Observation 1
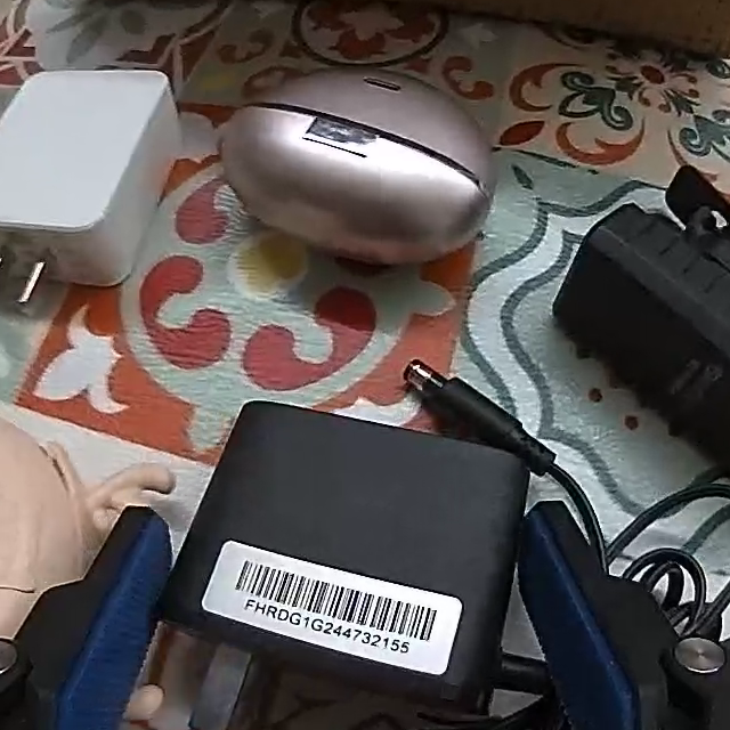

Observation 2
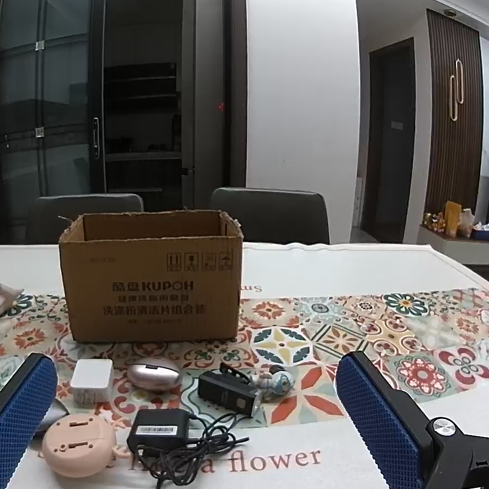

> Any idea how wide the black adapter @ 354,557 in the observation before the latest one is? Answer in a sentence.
From the image, the width of the black adapter @ 354,557 in the observation before the latest one is estimated at 1.9 inches.
